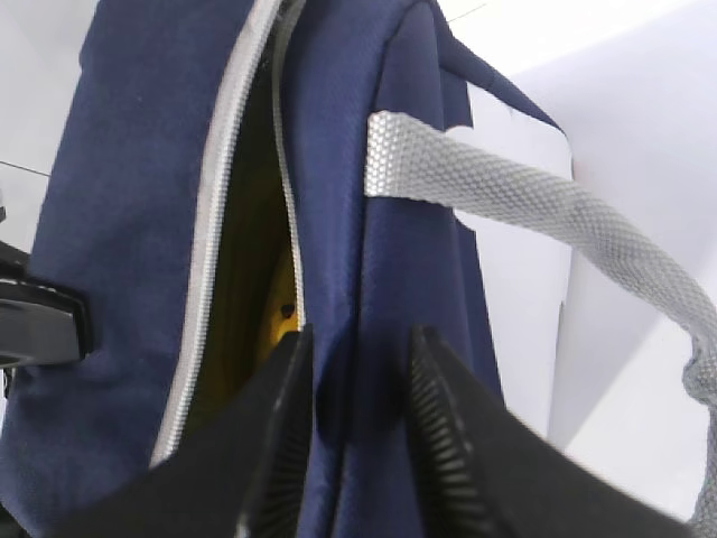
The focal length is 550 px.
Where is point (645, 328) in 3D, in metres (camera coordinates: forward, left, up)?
(0.275, -0.141, -0.040)

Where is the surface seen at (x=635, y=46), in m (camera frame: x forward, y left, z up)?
(0.303, -0.150, 0.110)

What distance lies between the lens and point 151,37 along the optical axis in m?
0.15

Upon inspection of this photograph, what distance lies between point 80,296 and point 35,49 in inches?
32.91

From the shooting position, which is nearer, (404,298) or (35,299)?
(404,298)

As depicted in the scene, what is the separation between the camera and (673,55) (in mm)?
291

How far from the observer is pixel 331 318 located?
112mm

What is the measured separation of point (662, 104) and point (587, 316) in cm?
11.7

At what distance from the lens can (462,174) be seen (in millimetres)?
119

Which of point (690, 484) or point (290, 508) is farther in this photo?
point (690, 484)

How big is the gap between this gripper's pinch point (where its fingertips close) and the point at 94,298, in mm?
99

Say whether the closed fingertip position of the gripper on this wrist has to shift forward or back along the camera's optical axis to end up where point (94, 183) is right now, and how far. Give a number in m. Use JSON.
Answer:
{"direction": "forward", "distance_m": 0.039}

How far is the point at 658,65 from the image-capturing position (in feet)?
0.97

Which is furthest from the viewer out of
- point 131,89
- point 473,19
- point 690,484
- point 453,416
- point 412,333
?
point 473,19

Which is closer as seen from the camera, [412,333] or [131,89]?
[412,333]

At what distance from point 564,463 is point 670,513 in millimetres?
238

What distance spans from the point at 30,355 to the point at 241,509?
0.15m

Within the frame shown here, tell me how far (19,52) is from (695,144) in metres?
0.90

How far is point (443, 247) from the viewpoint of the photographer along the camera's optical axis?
0.409 ft

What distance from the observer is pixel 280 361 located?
9.9 centimetres

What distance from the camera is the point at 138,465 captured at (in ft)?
0.58

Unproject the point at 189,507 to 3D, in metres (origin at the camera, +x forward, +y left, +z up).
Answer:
(0.060, 0.019, -0.028)

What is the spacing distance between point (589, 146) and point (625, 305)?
90mm

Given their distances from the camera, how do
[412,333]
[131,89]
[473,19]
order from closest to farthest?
[412,333] → [131,89] → [473,19]

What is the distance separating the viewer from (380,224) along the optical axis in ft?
0.38

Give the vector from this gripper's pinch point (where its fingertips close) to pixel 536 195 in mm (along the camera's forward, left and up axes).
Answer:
(3, -40, 37)

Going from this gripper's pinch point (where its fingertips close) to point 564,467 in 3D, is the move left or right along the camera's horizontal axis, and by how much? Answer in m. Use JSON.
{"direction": "right", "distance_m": 0.027}
